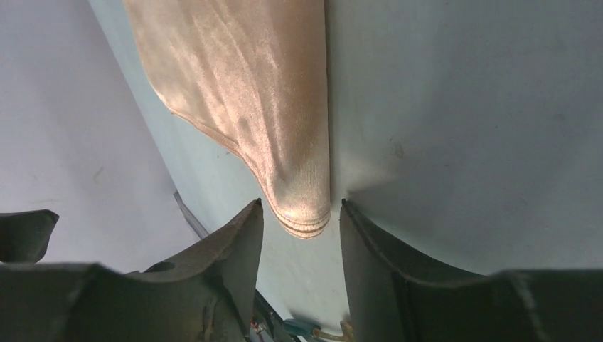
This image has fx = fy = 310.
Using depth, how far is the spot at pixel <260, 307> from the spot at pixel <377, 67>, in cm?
45.4 cm
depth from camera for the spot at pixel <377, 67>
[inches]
3.8 in
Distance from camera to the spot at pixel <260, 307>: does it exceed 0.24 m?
Yes
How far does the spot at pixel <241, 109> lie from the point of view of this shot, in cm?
17.1 cm
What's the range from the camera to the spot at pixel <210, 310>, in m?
0.062 m
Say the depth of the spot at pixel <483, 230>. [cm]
9.2 cm
